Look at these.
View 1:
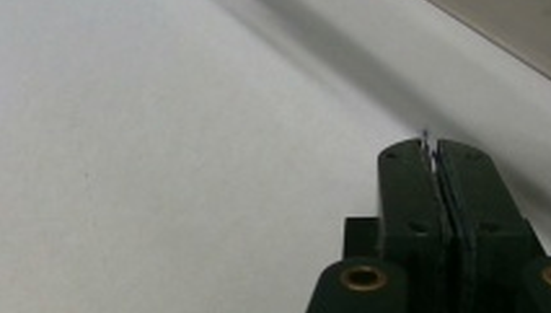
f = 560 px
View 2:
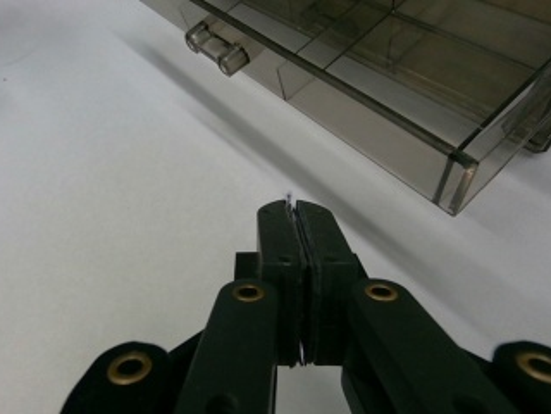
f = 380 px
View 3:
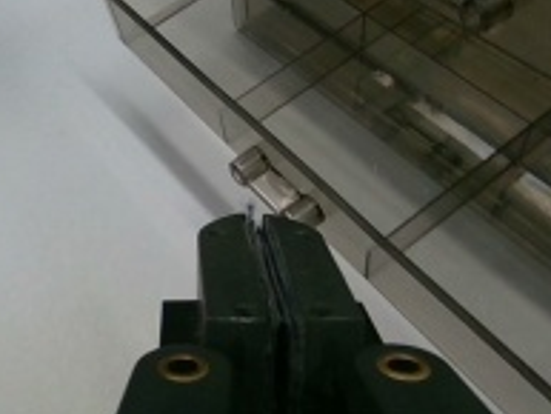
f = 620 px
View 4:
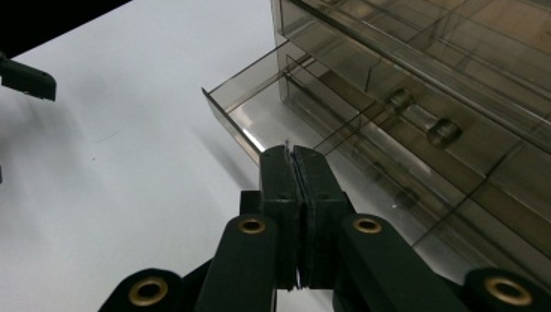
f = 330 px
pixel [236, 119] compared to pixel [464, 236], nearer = pixel [464, 236]
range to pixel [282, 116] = 276 millimetres
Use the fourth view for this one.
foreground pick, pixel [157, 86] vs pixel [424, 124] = pixel [424, 124]
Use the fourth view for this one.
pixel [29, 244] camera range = 231 millimetres
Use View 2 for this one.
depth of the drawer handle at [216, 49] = 157 millimetres
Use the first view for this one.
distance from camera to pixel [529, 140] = 117 millimetres
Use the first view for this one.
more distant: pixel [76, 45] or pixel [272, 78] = pixel [76, 45]
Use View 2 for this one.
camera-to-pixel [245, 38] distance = 144 millimetres
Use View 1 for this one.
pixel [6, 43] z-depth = 208 millimetres
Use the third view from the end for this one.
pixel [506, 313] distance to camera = 135 millimetres
